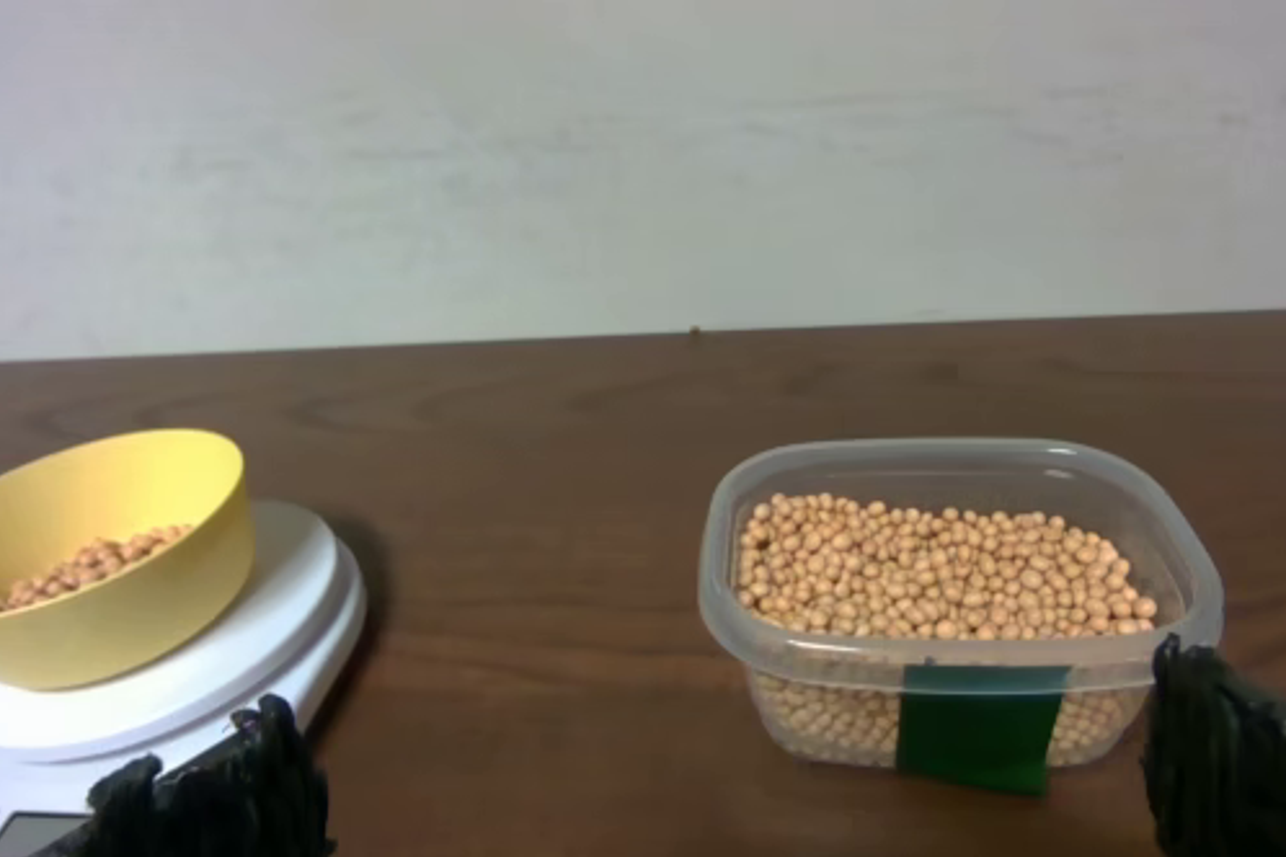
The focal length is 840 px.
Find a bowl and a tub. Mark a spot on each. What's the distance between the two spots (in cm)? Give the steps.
Bowl: pixel (78, 553), depth ≈ 34.6 cm
Tub: pixel (956, 620), depth ≈ 27.7 cm
Gap across the image ≈ 34.5 cm
Depth gap = 34.6 − 27.7 = 6.9 cm
Straight-line distance = √(gap across the image² + depth gap²) = √(34.5² + 6.9²) = 35.2 cm
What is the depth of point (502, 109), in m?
0.550
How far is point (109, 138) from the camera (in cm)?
57.7
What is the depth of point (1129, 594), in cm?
27.8
